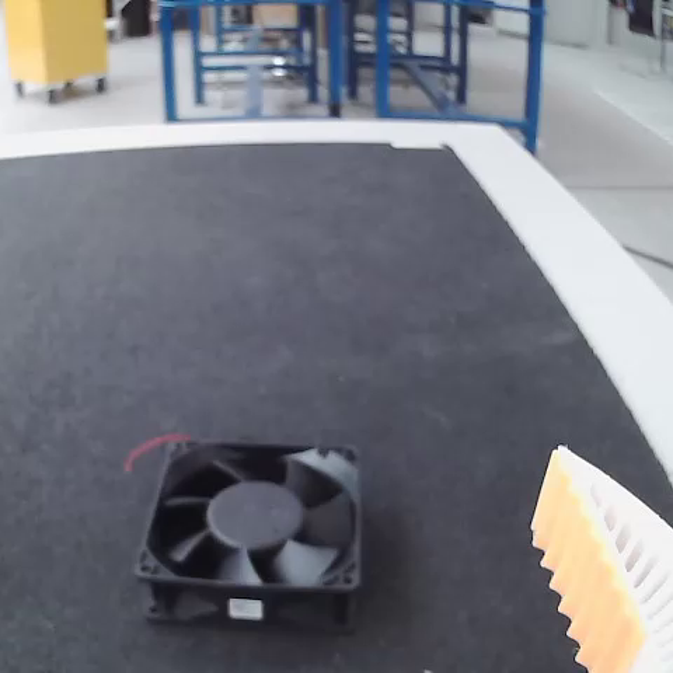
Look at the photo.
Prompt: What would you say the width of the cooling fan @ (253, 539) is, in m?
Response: 0.092 m

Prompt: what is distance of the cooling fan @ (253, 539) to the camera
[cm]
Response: 32.1 cm

